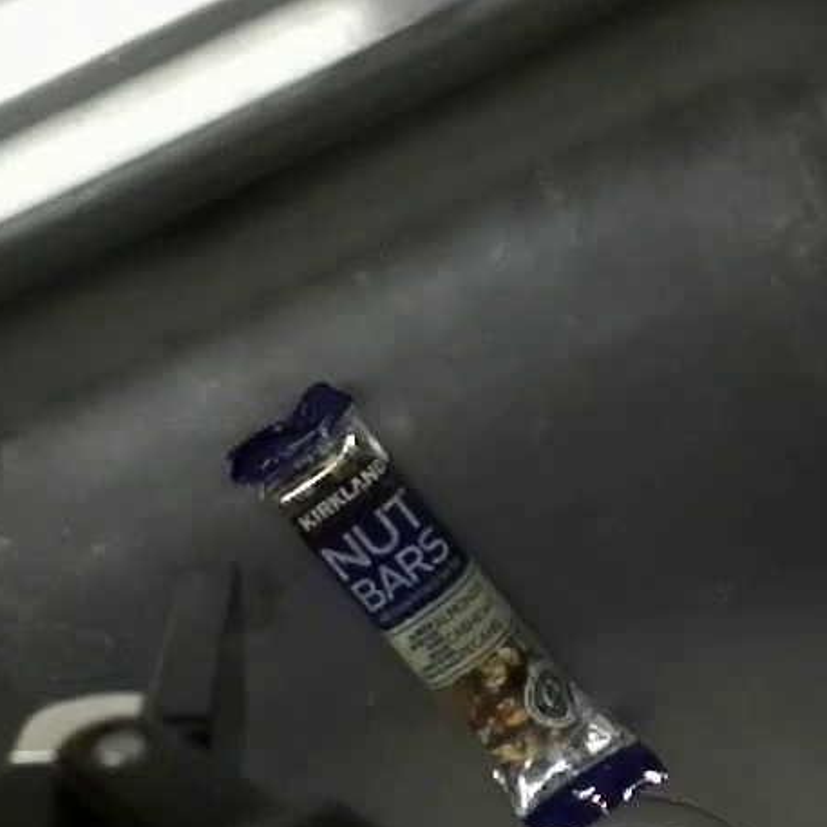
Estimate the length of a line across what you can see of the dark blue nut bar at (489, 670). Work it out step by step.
Physical size ~ 16.2 cm
Edge pixels: (277, 421), (608, 810)
Apparent size = sqrt((608 - 277)**2 + (810 - 421)**2) = 511 px
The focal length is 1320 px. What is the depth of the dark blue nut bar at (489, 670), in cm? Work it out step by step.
Distance from the camera = focal length * physical size / apparent size = 1320 * 16.2 / 511 = 41.8 cm
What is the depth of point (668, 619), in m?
0.41
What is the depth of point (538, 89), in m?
0.37
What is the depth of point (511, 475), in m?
0.40
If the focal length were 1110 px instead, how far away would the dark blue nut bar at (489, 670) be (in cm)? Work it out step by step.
Distance from the camera = focal length * physical size / apparent size = 1110 * 16.2 / 511 = 35.2 cm
